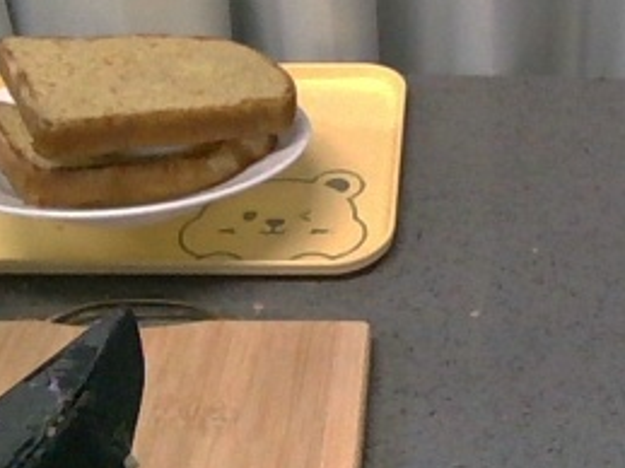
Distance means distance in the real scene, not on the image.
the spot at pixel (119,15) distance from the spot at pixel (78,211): 10.6 inches.
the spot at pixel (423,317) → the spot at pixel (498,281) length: 1.9 inches.
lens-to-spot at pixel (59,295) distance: 21.2 inches.
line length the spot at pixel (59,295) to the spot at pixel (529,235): 10.2 inches.
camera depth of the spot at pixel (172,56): 21.1 inches.
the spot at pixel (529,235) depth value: 21.3 inches.
